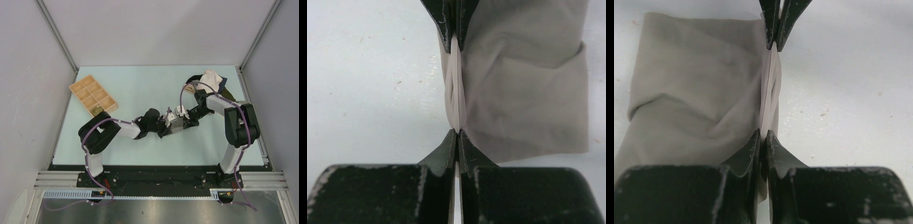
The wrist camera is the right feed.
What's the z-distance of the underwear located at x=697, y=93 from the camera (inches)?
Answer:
around 6.2 in
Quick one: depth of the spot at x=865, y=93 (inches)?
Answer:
around 7.0 in
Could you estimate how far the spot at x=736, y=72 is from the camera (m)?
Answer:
around 0.164 m
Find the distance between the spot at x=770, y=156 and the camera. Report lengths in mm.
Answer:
around 92 mm
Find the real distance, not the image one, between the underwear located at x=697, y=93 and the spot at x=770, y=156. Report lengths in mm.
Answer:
around 97 mm
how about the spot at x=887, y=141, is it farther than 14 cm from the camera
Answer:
yes
